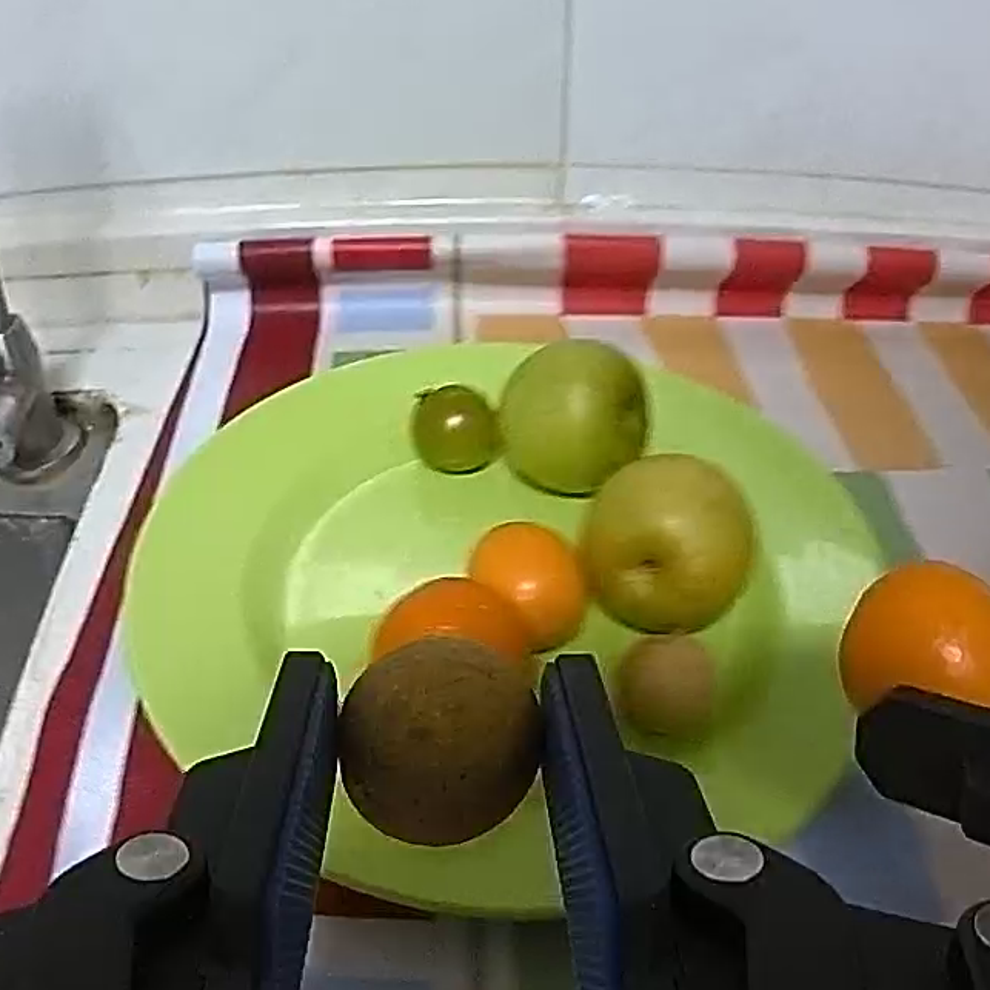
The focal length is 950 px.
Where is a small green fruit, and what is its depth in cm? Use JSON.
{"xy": [451, 419], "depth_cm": 30.7}
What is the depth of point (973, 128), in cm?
37.5
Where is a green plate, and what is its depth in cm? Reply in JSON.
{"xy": [297, 524], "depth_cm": 29.5}
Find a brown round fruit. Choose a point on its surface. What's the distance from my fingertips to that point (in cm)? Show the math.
Where the fingertips would meet: pixel (435, 688), depth ≈ 13.1 cm
Brown round fruit: pixel (444, 725), depth ≈ 11.1 cm
Ahead = object depth − fingertip depth = 11.1 − 13.1 = -2.0 cm
Right of the fingertips ≈ 0.1 cm
Down from the fingertips ≈ 0.0 cm
Straight-line distance = √(ahead² + right² + down²) = √((-2.0)² + 0.1² + 0.0²) = 2.0 cm
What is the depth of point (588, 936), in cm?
7.8
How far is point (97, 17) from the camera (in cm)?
34.7
